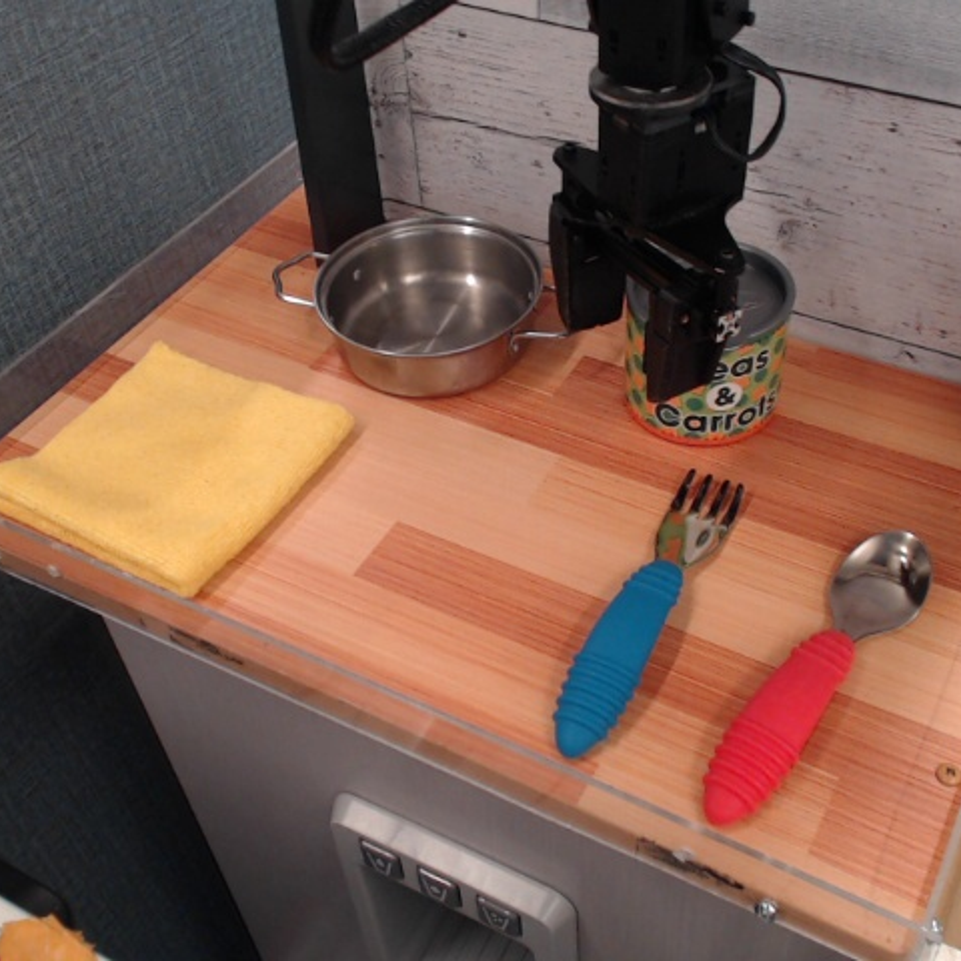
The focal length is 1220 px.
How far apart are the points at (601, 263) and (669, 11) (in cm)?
11.9
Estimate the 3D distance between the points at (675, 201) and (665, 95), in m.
0.04
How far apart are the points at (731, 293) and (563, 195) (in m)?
0.08
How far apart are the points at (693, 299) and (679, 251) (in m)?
0.02
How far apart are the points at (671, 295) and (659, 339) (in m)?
0.02
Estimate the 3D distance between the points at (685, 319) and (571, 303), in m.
0.07
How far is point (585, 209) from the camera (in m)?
0.46
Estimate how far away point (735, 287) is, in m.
0.42
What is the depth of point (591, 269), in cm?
47.0
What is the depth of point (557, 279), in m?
0.47
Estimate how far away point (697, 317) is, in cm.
41.5
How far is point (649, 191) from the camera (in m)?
0.41
